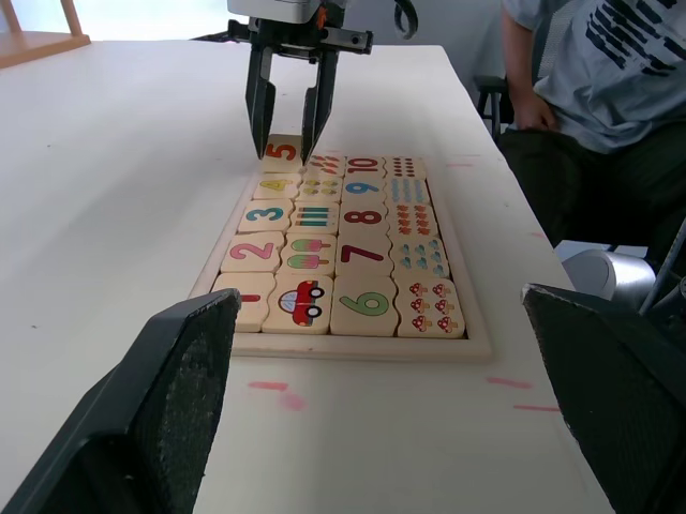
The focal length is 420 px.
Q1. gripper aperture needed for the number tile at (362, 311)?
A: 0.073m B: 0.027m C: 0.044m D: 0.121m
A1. B

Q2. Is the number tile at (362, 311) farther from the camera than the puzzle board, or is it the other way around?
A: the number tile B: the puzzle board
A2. B

